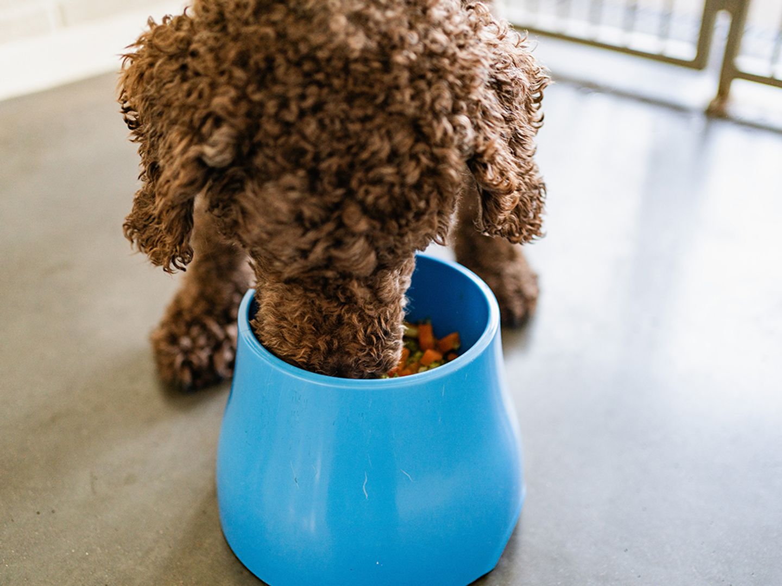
**Question:** Whats the length of the bowl rim
**Answer:** I'd guess 17.0 cm.

**Question:** What depth would a depth sensor at the camera report for the bowl rim?
**Answer:** 76.2 cm, roughly.

